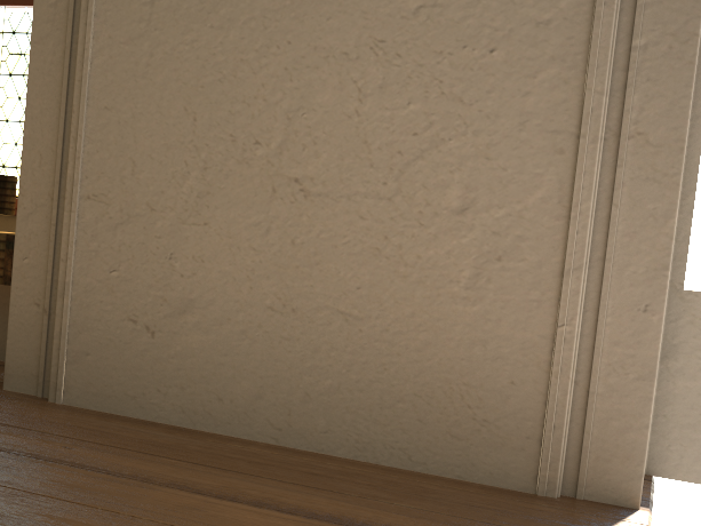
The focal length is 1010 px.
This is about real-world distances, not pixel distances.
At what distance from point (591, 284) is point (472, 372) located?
78 cm

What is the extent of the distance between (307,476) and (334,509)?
0.57 meters

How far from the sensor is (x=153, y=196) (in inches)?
242

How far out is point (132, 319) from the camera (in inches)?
245

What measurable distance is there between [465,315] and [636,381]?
94 centimetres

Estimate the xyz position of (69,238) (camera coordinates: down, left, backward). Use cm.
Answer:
(-16, 179, -633)

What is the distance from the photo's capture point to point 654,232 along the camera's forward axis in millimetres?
5410

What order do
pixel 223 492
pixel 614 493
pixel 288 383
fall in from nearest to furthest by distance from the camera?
pixel 223 492, pixel 614 493, pixel 288 383

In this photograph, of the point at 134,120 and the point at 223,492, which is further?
the point at 134,120

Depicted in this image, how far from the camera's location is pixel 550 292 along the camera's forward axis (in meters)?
5.48

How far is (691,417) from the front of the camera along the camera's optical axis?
20.4 feet

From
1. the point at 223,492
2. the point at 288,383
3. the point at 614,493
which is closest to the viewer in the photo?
the point at 223,492

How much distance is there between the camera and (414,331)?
5.69m

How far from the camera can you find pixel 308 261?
231 inches

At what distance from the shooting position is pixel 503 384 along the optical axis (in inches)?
218

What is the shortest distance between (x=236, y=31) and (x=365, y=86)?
874mm

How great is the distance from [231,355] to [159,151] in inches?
52.1

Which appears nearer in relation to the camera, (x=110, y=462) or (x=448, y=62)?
(x=110, y=462)

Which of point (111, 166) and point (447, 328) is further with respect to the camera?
point (111, 166)

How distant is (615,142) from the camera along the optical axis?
5.46 m

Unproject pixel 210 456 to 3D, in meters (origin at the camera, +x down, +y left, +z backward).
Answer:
(1.06, 0.76, -5.48)

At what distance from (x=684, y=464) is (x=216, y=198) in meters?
3.22

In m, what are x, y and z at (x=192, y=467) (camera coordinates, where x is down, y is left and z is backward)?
(1.06, 0.82, -5.22)
